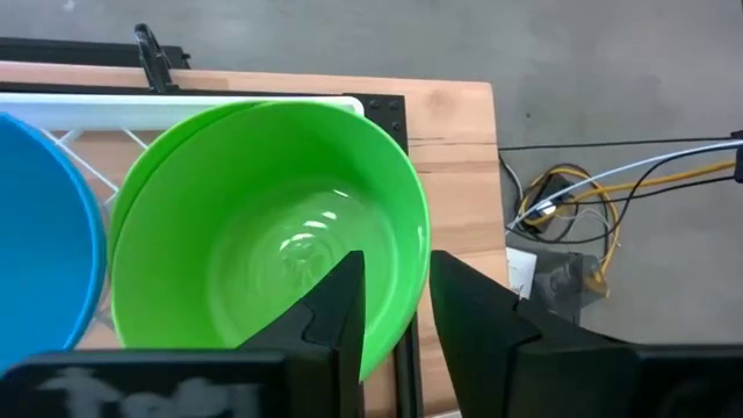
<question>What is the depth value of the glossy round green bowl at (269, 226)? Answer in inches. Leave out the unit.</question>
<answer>6.9</answer>
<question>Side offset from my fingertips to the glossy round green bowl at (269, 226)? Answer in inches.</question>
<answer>left: 2.3</answer>
